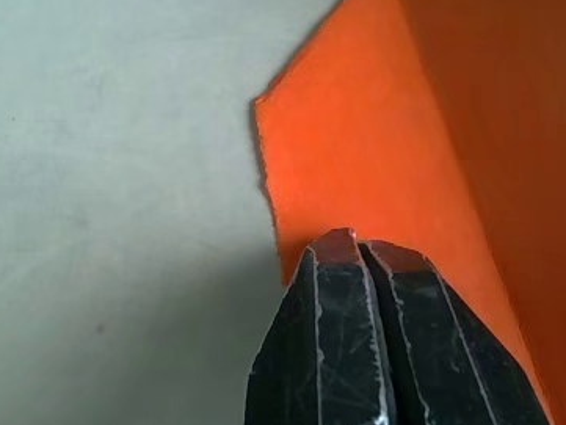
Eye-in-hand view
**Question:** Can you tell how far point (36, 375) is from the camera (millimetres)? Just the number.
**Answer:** 97

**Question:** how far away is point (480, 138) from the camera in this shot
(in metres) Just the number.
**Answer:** 0.116

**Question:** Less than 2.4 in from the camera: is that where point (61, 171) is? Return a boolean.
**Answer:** false

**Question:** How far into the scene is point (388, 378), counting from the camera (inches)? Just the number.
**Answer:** 2.5

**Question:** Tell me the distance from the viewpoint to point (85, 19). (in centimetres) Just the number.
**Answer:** 12.7

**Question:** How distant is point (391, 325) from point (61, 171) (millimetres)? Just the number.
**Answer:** 69

